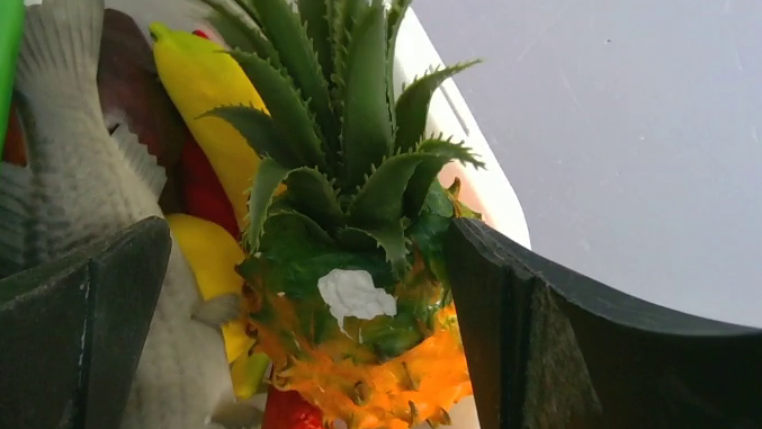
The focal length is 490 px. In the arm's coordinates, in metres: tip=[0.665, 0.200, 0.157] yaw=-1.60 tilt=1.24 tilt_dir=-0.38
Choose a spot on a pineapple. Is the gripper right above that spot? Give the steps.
Pineapple: at (353, 209)
Where the gripper would land: (305, 225)
Error right in the picture ≈ -0.004 m
Error up in the picture ≈ 0.002 m
Picture right, in the arm's axes = (cos(yaw), sin(yaw)) = (cos(-1.60), sin(-1.60)) = (-0.029, -1.000)
Picture up, in the arm's axes = (-sin(yaw), cos(yaw)) = (1.000, -0.029)
Move = error right · picture right + error up · picture up = -0.004 · (-0.029, -1.000) + 0.002 · (1.000, -0.029) = (0.002, 0.004) m
Goal = tip + move = (0.665, 0.200) + (0.002, 0.004) = (0.667, 0.204) m
Distance to move = √(0.002² + 0.004²) = 0.004 m
Lined up (within 0.02 m)? 0.004 < 0.02, so yes
